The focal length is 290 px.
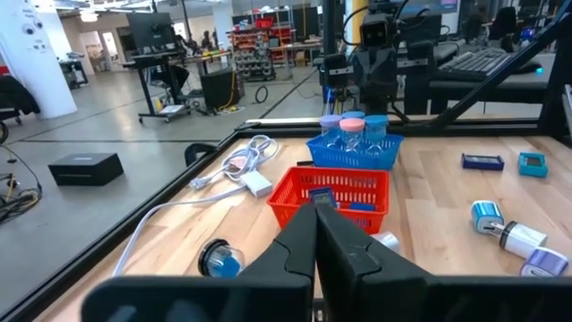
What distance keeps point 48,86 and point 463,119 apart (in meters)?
5.909

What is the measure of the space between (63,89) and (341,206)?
5942 millimetres

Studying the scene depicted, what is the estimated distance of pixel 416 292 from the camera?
38mm

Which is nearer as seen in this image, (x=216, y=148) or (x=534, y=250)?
(x=534, y=250)

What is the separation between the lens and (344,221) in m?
0.086

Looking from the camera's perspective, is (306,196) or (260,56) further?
(260,56)

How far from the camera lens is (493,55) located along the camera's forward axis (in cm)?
104.8

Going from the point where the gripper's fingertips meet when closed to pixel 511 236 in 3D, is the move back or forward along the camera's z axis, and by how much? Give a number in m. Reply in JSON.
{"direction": "forward", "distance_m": 0.213}

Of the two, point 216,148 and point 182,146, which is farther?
point 182,146

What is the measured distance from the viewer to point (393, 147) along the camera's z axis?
0.525 meters

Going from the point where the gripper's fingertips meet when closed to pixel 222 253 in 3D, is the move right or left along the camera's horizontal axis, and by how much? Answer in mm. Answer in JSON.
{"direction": "left", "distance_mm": 87}

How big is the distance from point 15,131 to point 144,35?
2790 mm

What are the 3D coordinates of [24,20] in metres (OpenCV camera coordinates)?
(-3.937, -2.139, 4.287)

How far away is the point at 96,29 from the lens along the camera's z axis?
5.137m

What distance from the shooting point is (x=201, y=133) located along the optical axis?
362.4 centimetres

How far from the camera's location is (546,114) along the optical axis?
608 millimetres

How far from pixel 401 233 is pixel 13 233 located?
2764 millimetres

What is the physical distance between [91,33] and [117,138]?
2691 millimetres

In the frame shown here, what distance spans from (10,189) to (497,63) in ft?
12.489

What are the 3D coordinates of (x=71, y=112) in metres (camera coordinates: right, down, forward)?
(-3.731, -0.885, 4.933)

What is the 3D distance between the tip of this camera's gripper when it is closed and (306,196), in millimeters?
359

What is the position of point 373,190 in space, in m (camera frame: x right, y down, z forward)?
(0.126, 0.041, 0.433)

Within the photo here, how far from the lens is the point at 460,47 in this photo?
1.201 m

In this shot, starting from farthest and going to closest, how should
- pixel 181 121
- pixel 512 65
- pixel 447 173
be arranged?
pixel 181 121 > pixel 512 65 > pixel 447 173

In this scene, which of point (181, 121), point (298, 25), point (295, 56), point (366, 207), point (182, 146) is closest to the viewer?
point (366, 207)

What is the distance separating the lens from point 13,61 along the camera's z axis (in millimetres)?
4235

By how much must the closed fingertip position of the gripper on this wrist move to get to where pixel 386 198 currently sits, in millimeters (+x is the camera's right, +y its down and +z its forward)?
(109, 23, 244)
